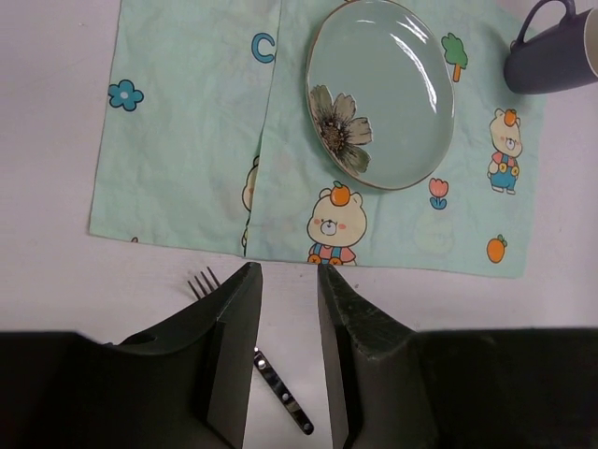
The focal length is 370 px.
- TCP to the plate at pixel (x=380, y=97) along tool axis: 28.5 centimetres
- lateral correction for the plate: right
- the fork depth along approach from fingertips: 3.1 centimetres
- sideways alignment to the fork: 2.3 centimetres left
